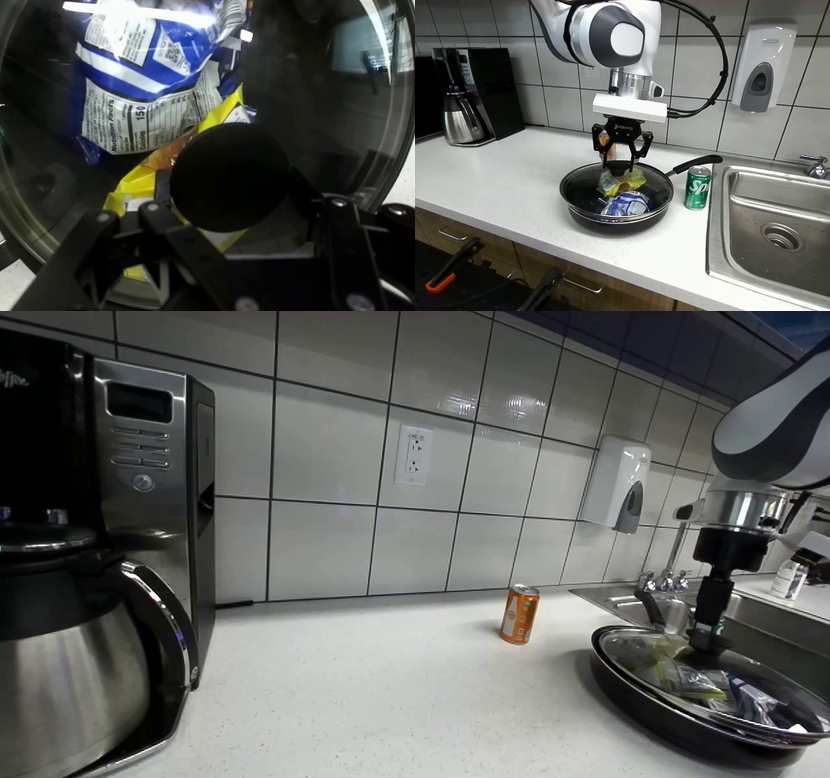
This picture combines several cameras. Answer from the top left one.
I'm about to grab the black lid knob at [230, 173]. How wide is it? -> Roughly 2.2 inches
